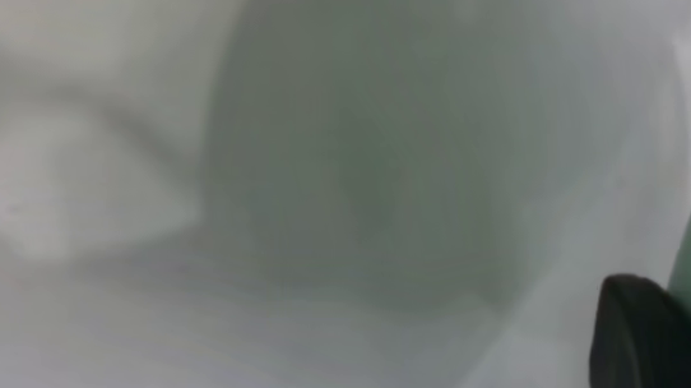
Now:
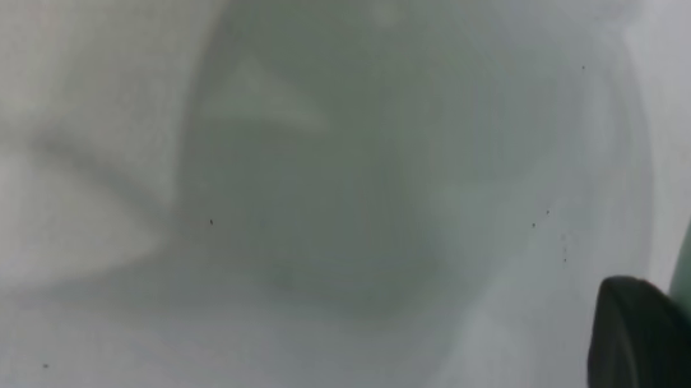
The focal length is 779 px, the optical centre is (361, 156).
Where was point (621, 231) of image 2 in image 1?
[689, 211]
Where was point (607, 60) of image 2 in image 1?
[689, 45]
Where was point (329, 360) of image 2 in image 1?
[424, 293]
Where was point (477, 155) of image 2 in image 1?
[566, 119]
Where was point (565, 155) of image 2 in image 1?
[645, 130]
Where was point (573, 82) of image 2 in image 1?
[657, 61]
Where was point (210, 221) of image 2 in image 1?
[334, 149]
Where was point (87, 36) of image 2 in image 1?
out of view
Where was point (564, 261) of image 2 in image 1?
[635, 231]
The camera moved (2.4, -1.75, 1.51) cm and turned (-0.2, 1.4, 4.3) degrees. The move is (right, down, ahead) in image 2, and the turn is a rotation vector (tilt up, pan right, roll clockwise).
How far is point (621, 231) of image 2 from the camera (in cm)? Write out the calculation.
Same point in image 1: (689, 211)
Lens distortion: small
Without the rotation = (689, 211) rotated by (0.2, -1.4, -4.3) degrees = (670, 184)
Parallax in x = 670 - 621 = 49 px
Pixels from centre = 670 - 361 = 309 px
Depth = (focal length × move right - pixels from centre × move ahead) / parallax = (779 × 2.4 - 309 × 1.51) / 49 = (1869.6 - 466.59) / 49 = 1403.01 / 49 = 28.6 cm
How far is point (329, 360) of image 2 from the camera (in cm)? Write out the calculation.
Same point in image 1: (424, 293)
Lens distortion: small
Without the rotation = (424, 293) rotated by (0.2, -1.4, -4.3) degrees = (415, 286)
Parallax in x = 415 - 329 = 86 px
Pixels from centre = 415 - 361 = 54 px
Depth = (focal length × move right - pixels from centre × move ahead) / parallax = (779 × 2.4 - 54 × 1.51) / 86 = (1869.6 - 81.54) / 86 = 1788.06 / 86 = 20.8 cm
